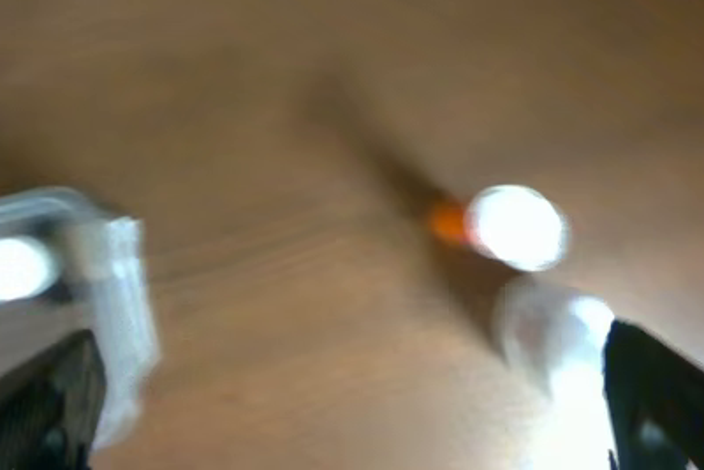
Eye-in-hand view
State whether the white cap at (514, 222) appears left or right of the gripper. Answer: Right.
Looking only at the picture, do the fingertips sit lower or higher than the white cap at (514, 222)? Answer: Lower.
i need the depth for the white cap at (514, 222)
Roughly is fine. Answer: 26 centimeters.
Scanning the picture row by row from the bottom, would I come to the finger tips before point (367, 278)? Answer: Yes.
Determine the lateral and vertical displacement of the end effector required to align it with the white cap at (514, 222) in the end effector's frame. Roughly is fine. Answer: 8 centimeters to the right / 7 centimeters down.
